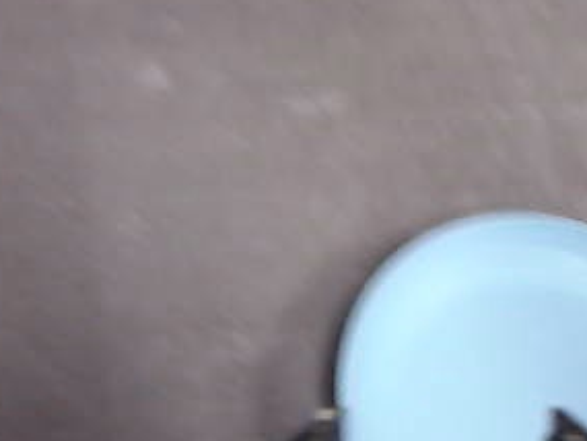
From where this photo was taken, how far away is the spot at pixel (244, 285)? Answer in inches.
Approximately 16.1 inches.
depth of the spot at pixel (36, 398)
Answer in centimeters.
36.3 centimeters or so.
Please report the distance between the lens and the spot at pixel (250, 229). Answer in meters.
0.429 meters or so.
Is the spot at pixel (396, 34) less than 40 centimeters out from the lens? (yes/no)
no
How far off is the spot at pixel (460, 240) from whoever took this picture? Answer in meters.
It's about 0.414 meters away.
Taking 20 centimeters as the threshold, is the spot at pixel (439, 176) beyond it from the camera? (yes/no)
yes
